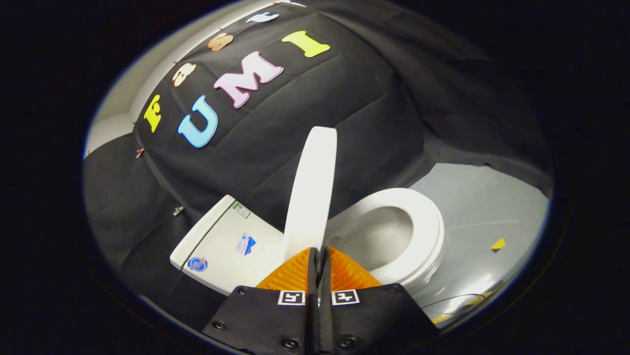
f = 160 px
* **the white tank at x=221, y=246 observed depth (centimetres):** 31.9
* **greater camera distance (the spot at pixel x=447, y=163, the spot at pixel x=230, y=215):** spot at pixel x=447, y=163
* **nearer the camera, the spot at pixel x=206, y=253 or the spot at pixel x=223, y=242:** spot at pixel x=206, y=253
* **lens-to-spot at pixel x=410, y=159 distance (centimetres):** 78.8
* **distance between the white tank at x=221, y=246 and the spot at pixel x=230, y=215 (centimetres):** 12.5
